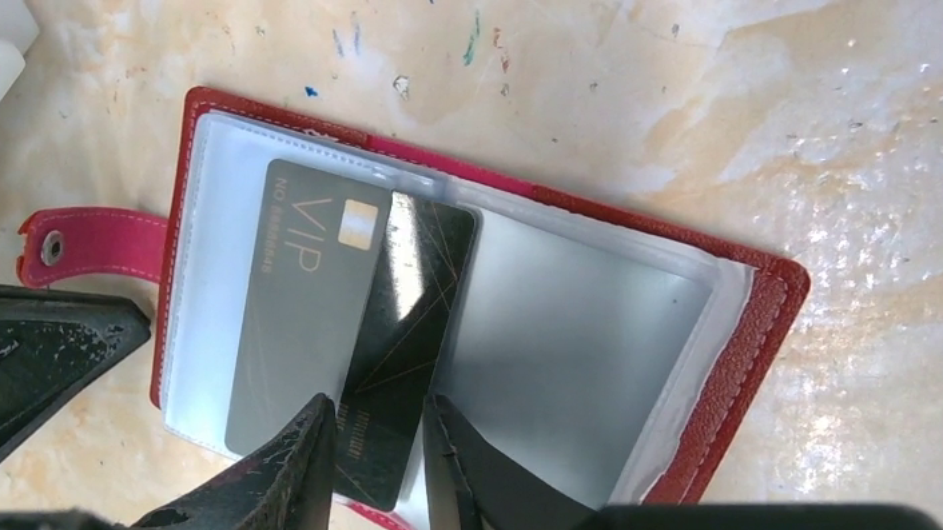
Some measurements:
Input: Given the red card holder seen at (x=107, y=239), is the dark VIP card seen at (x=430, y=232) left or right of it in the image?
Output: right
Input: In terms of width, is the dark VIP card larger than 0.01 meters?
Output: yes
